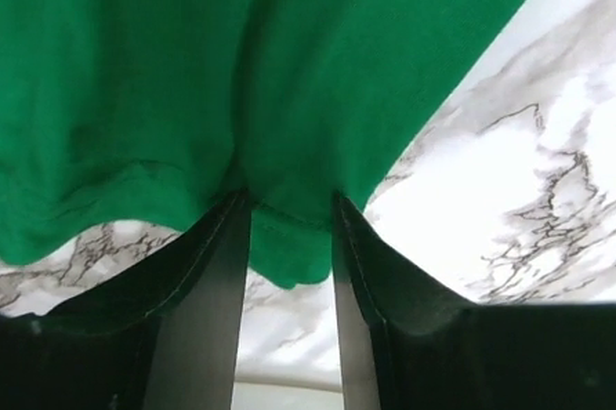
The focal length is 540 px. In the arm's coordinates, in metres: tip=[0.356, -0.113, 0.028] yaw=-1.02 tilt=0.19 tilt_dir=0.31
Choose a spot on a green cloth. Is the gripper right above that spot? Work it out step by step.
Green cloth: at (142, 8)
Spot straight below the gripper: (286, 190)
Gap right in the image ≈ -0.029 m
Gap up in the image ≈ 0.058 m
Image right, in the arm's axes = (cos(yaw), sin(yaw)) = (cos(-1.02), sin(-1.02)) = (0.523, -0.852)
Image up, in the arm's axes = (-sin(yaw), cos(yaw)) = (0.852, 0.523)
Move = gap right × image right + gap up × image up = -0.029 × (0.523, -0.852) + 0.058 × (0.852, 0.523) = (0.034, 0.055) m
New position = tip + move = (0.356, -0.113) + (0.034, 0.055) = (0.390, -0.058) m
Length of the move = √(0.034² + 0.055²) = 0.065 m
Lined up (within 0.02 m)? 0.065 ≥ 0.02, so no
